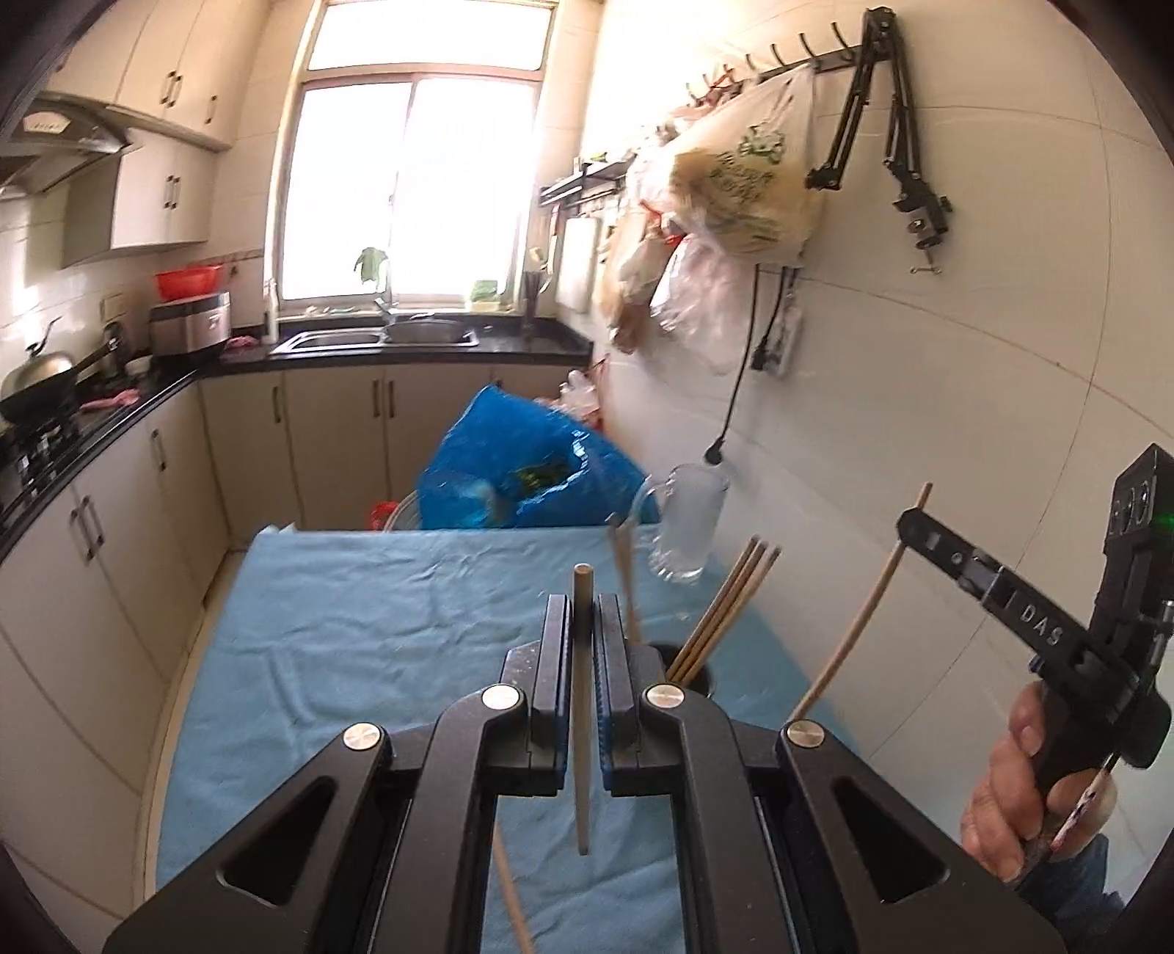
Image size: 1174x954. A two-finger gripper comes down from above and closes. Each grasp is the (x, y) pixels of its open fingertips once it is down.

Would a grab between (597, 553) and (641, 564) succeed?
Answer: Yes

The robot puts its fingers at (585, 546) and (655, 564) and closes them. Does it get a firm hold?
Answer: Yes

